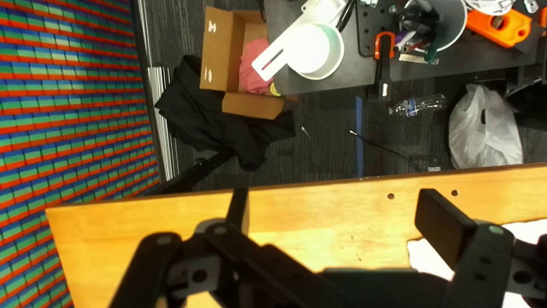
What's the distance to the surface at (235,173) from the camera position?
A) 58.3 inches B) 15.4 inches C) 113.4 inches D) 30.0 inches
A)
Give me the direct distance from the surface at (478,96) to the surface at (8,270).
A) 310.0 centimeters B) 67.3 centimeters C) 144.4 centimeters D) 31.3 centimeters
C)
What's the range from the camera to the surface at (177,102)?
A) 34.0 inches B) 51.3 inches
B)
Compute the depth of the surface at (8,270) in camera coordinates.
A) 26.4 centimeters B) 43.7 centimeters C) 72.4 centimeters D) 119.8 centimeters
C)
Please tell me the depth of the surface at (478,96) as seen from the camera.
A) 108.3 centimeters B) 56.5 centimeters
A)
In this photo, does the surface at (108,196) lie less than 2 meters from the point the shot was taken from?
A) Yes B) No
A)
